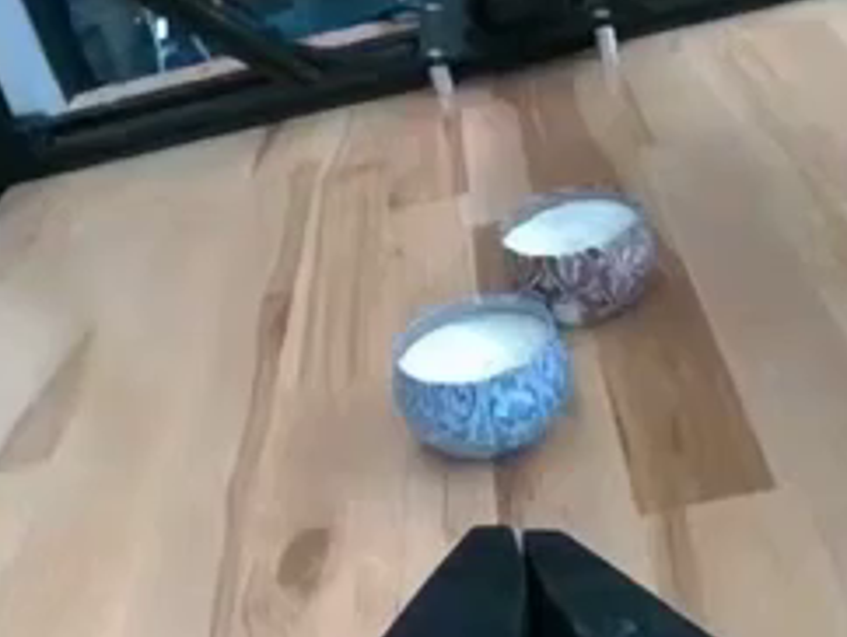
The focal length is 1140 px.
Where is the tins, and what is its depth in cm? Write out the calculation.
Location: (495, 376)
Opposite edges: (398, 402), (567, 356)
Size in the image = sqrt((567 - 398)^2 + (402 - 356)^2) = 175 px
True size: about 6.1 cm
Distance from the camera = focal length * true size / size in the image = 1140 * 6.1 / 175 = 39.7 cm
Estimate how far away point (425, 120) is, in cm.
69.4
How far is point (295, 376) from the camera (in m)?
0.480
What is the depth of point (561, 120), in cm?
64.3
